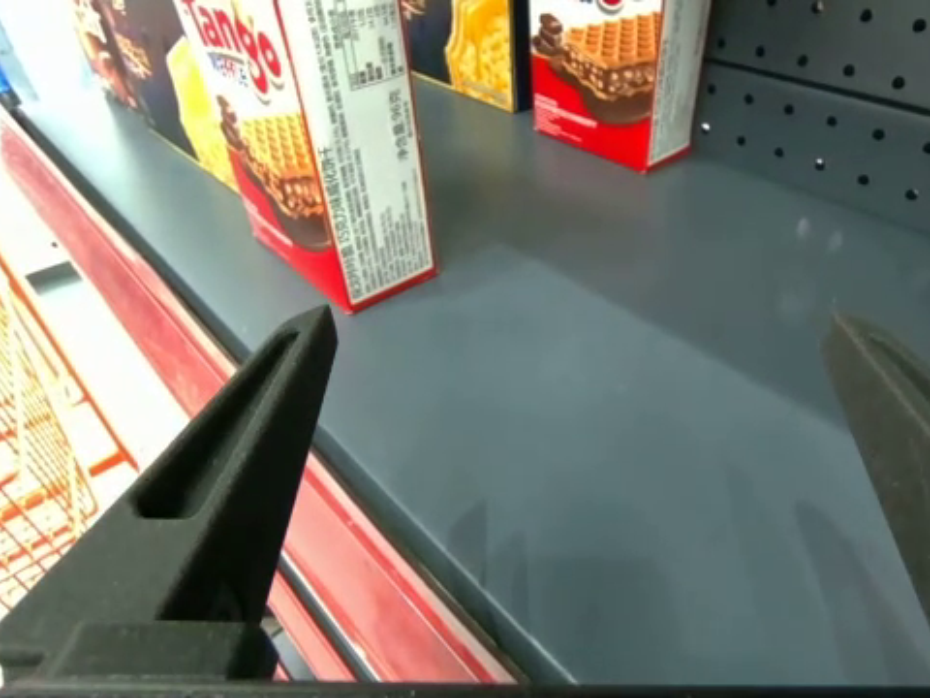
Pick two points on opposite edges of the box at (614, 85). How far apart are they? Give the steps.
True size ≈ 10.7 cm
Opposite edges: (533, 85), (696, 85)
Size in pixels = 696 − 533 = 163 px
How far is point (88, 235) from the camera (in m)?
0.368
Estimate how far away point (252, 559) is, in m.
0.086
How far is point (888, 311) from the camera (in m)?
0.301
